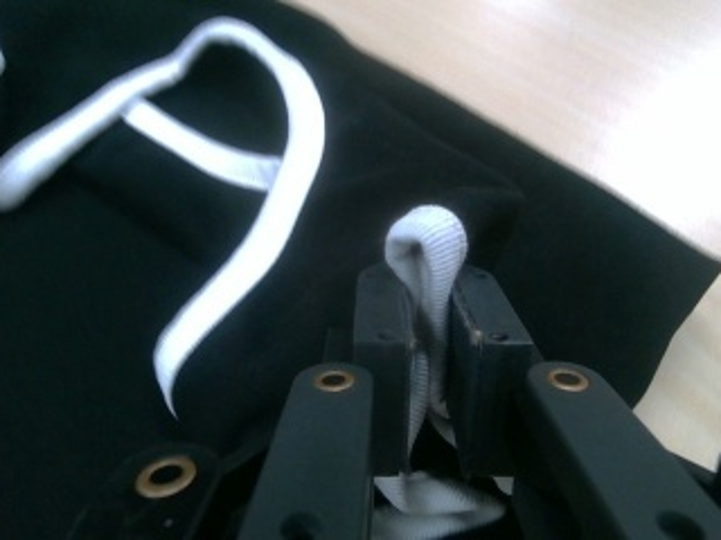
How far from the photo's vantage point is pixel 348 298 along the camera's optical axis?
0.410ft

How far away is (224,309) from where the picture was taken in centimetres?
12.6

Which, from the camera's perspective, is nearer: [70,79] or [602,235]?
[602,235]

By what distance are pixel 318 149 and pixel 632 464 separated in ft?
0.453

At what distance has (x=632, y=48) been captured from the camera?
0.235 meters

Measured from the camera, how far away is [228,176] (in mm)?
170

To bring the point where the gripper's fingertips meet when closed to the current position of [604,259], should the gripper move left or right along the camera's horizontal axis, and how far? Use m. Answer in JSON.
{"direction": "right", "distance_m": 0.057}

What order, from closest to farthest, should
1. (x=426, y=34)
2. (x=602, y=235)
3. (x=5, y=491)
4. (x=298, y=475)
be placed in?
(x=298, y=475) < (x=5, y=491) < (x=602, y=235) < (x=426, y=34)

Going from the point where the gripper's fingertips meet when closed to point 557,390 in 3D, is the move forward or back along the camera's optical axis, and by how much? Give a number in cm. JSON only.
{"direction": "back", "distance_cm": 4.6}

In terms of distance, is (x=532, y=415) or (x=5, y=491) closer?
(x=532, y=415)

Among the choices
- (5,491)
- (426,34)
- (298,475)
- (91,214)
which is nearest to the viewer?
(298,475)

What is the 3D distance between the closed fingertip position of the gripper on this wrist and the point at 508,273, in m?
0.046

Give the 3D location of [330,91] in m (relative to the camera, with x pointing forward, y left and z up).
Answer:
(0.187, 0.011, 0.068)

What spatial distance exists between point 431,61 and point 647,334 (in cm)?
16.1

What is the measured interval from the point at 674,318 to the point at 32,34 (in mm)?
253

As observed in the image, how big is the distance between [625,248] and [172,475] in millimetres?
129

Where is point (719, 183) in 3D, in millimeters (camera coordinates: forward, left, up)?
(185, -140, 34)

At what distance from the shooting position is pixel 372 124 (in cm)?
17.6

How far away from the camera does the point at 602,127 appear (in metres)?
0.202

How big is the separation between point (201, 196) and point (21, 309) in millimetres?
63

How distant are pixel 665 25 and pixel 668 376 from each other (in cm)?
20.1

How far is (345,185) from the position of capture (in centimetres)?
16.1

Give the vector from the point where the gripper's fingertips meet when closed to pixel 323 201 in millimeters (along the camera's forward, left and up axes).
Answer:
(45, 24, 28)

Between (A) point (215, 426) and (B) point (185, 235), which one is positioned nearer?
(A) point (215, 426)

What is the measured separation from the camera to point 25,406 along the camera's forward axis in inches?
4.78

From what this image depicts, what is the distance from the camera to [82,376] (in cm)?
12.8

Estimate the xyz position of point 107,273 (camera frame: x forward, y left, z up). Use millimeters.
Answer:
(159, 81, -1)
